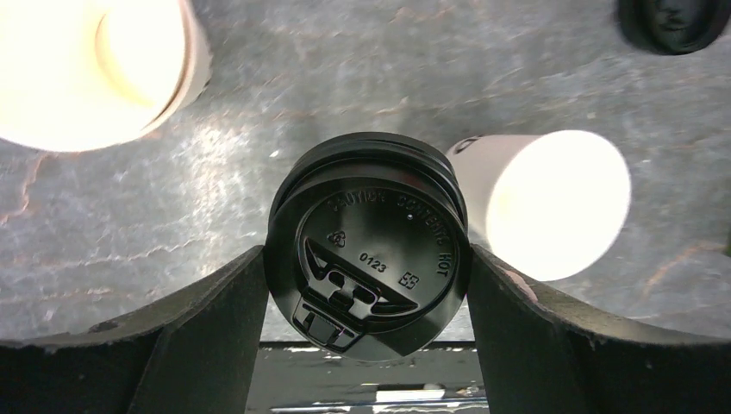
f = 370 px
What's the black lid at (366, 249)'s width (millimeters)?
Close to 72 millimeters.
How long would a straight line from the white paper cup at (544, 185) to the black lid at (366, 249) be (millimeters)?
The distance is about 126 millimeters.
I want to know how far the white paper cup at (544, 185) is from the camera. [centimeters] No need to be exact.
Its depth is about 21 centimeters.
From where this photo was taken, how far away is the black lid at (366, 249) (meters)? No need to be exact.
The depth is 0.13 meters.
